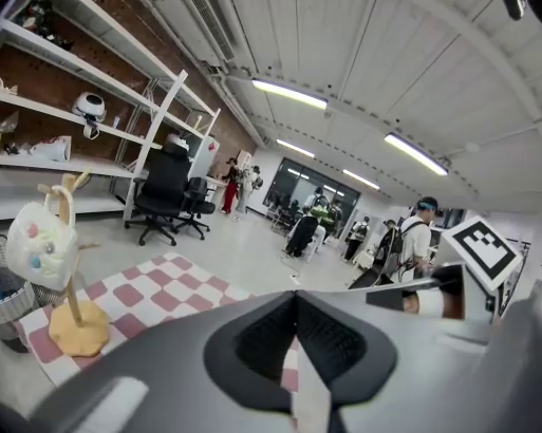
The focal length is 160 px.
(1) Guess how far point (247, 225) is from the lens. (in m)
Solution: The camera is 4.145 m from point (247, 225).
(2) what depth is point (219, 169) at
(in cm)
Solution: Its depth is about 451.9 cm.
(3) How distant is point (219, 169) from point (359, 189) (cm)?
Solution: That's roughly 448.4 cm.
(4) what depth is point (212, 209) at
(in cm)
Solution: Roughly 241.6 cm.
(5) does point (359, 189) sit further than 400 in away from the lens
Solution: No
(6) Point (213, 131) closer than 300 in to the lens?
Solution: Yes
